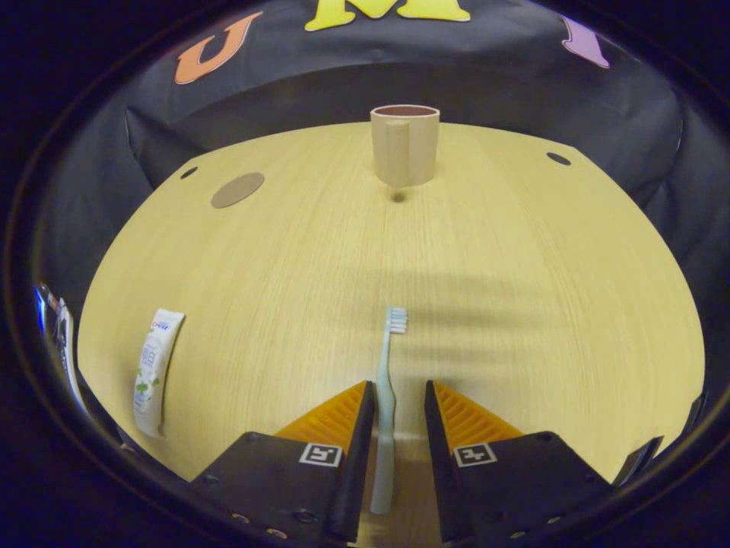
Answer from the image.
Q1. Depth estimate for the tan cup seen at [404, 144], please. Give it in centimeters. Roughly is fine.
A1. Looks like 20 cm.

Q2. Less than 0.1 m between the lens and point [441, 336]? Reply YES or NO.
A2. NO

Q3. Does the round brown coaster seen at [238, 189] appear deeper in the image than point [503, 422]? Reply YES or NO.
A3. YES

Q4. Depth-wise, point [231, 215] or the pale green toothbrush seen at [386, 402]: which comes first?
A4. The pale green toothbrush seen at [386, 402] sits closer.

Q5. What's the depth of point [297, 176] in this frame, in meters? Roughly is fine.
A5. I'd say 0.31 m.

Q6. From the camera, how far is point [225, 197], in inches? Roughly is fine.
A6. The camera is 12 in from point [225, 197].

